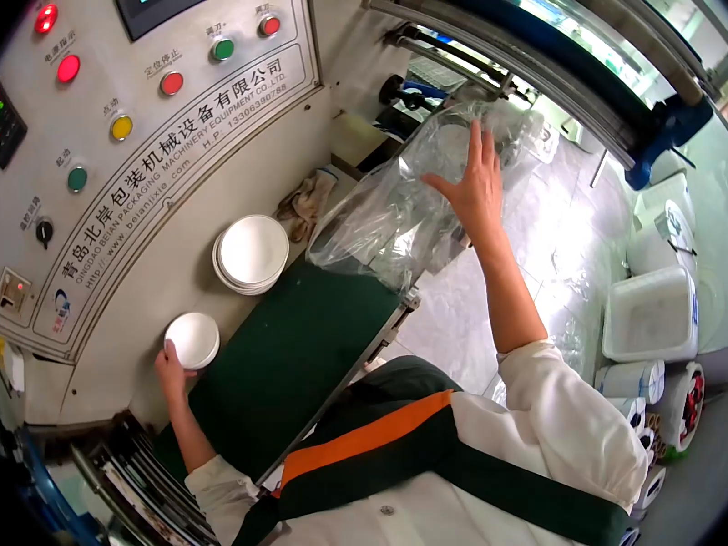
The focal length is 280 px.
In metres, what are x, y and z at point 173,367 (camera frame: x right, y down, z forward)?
(-0.325, 0.164, 0.376)

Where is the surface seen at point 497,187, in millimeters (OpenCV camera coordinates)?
(180, -114, 334)

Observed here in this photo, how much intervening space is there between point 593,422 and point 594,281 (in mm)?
1898

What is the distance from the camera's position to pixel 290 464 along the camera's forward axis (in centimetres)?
26.4

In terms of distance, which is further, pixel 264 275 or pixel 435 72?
pixel 435 72

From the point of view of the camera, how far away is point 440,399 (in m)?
0.259

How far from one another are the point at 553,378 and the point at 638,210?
8.922 feet

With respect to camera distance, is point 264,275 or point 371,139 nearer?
point 264,275

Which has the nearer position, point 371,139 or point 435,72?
point 371,139

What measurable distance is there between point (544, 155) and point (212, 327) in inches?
70.00

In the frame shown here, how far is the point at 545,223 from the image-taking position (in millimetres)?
1556

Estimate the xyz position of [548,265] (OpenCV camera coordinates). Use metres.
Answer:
(1.145, -0.036, 1.474)

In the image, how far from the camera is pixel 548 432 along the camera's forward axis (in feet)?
0.512

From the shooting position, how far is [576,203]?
1.637m

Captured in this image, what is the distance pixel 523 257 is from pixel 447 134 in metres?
1.224

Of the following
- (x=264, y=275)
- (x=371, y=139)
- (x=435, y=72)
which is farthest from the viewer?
(x=435, y=72)

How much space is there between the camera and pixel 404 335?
1.360 meters

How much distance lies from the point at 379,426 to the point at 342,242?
1.110ft

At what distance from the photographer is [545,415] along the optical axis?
17.7 centimetres

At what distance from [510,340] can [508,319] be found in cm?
3.5

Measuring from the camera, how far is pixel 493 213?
327 mm

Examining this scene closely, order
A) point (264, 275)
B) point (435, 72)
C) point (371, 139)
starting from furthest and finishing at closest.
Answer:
point (435, 72) > point (371, 139) > point (264, 275)

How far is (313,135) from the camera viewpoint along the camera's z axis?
0.488 metres
